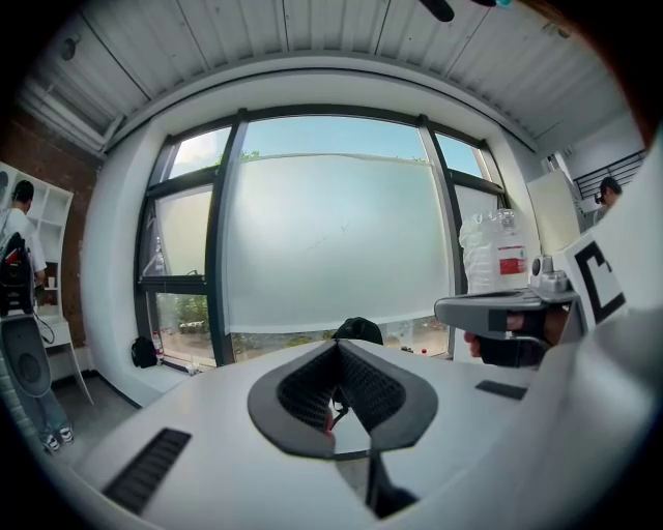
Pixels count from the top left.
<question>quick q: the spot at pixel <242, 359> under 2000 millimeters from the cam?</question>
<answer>Yes.</answer>
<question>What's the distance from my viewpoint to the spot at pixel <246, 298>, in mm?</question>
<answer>914 millimeters.</answer>
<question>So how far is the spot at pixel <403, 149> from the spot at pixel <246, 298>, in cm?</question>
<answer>165.6 centimeters.</answer>
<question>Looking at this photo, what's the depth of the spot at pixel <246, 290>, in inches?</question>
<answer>36.1 inches.</answer>
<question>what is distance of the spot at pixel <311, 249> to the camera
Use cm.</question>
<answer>96.4 centimeters.</answer>
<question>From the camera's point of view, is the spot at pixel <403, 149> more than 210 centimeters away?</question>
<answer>No.</answer>
